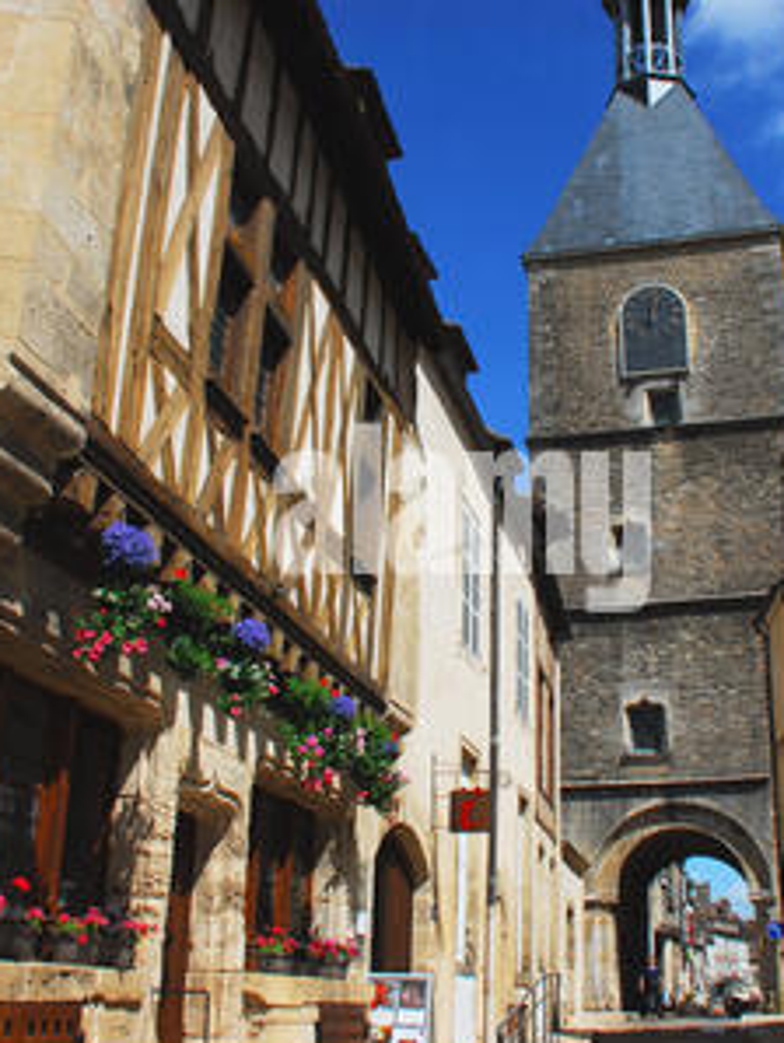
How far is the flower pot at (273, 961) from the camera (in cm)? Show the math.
Edge pixels: (248, 961), (299, 965)
Real span ≈ 25.8 cm
Span in the image = sqrt((299 - 248)^2 + (965 - 961)^2) = 51 px
Focal length ≈ 1210 px
Distance from the camera = focal length * real span / span in the image = 1210 * 25.8 / 51 = 612.1 cm
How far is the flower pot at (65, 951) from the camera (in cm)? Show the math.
Edge pixels: (43, 946), (93, 953)
Real span ≈ 17.4 cm
Span in the image = sqrt((93 - 43)^2 + (953 - 946)^2) = 50 px
Distance from the camera = focal length * real span / span in the image = 1210 * 17.4 / 50 = 421.1 cm
